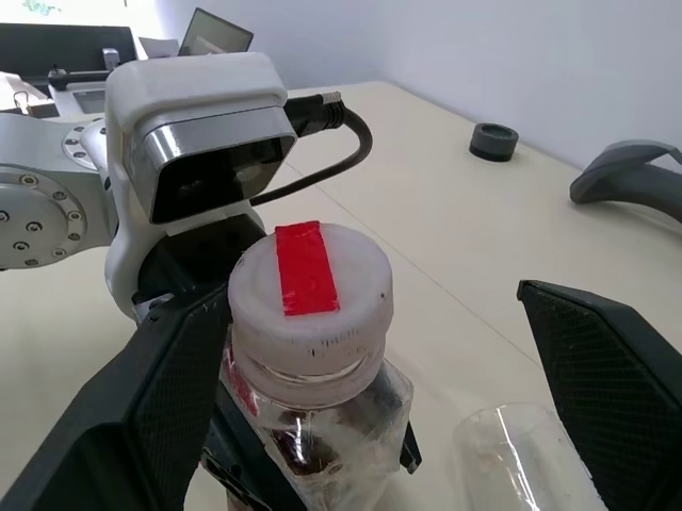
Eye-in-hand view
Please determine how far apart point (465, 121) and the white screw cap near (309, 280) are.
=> 720 mm
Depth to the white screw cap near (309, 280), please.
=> 98 mm
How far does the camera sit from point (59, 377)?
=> 259 mm
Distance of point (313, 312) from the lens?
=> 91 mm
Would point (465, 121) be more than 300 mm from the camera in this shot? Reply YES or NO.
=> YES
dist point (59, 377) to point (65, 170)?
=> 153 mm
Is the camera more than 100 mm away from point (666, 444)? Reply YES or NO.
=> NO
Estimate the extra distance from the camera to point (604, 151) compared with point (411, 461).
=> 354 mm
